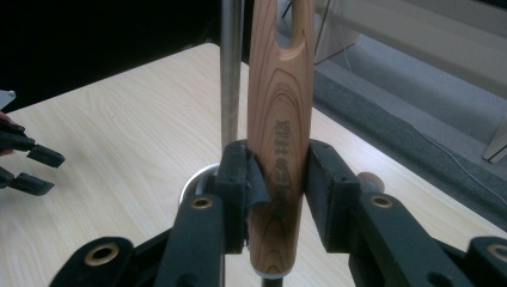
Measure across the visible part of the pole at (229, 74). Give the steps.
Actual size: about 1.8 cm
Opposite edges: (220, 74), (239, 74)
Size in the image = 239 - 220 = 19 px
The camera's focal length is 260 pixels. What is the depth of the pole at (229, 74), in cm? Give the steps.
Depth = focal length * actual size / size in the image = 260 * 1.8 / 19 = 24.6 cm
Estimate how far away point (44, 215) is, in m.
0.364
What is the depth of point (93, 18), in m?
1.087
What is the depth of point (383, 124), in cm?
162.1
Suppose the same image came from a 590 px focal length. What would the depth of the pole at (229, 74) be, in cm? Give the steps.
Depth = focal length * actual size / size in the image = 590 * 1.8 / 19 = 55.9 cm
